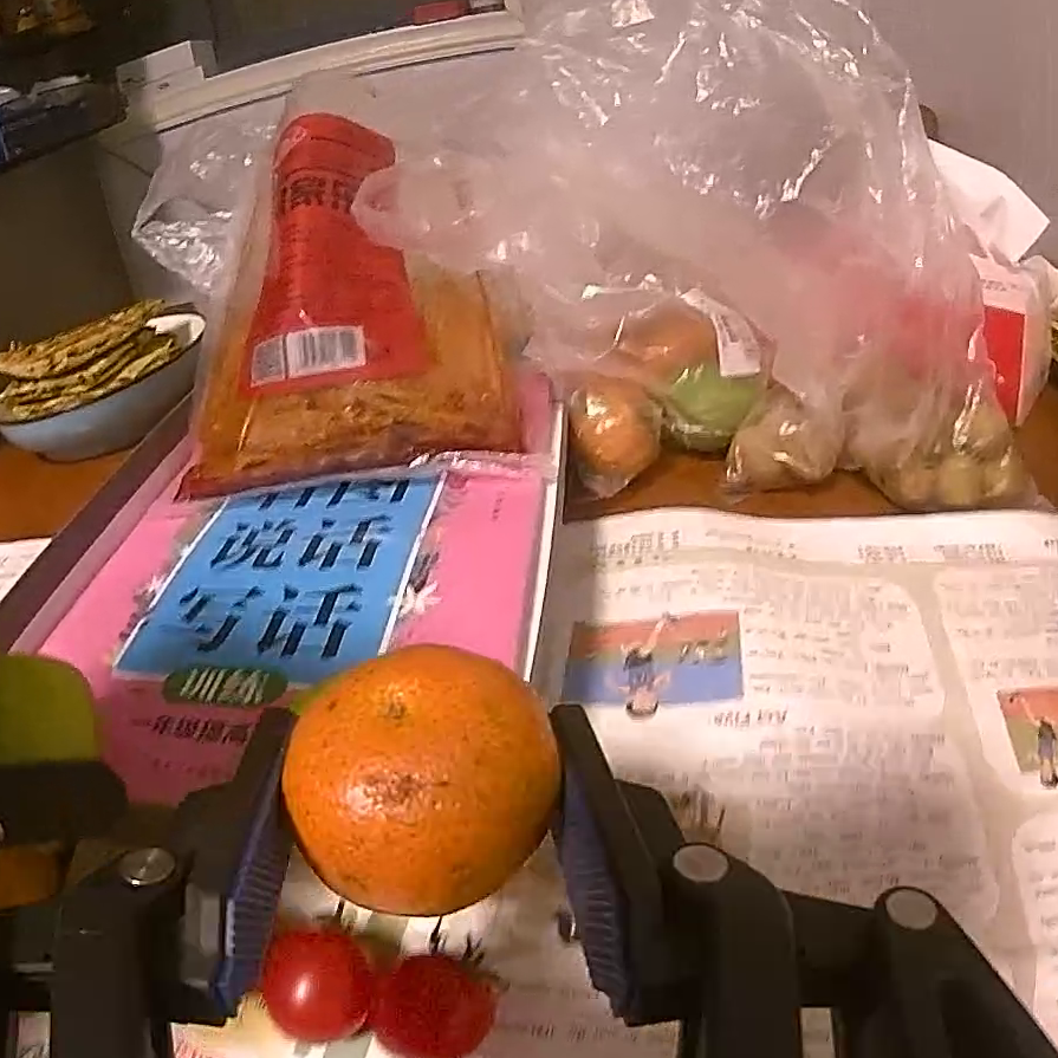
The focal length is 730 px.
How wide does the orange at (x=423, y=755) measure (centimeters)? 3.9 centimeters.
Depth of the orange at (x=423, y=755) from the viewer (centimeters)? 9.2 centimeters.
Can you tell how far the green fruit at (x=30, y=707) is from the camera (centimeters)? 15.2 centimeters.
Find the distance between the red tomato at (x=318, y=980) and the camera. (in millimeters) 147 millimeters.
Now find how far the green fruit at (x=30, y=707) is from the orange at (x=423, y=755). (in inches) 4.4 inches.
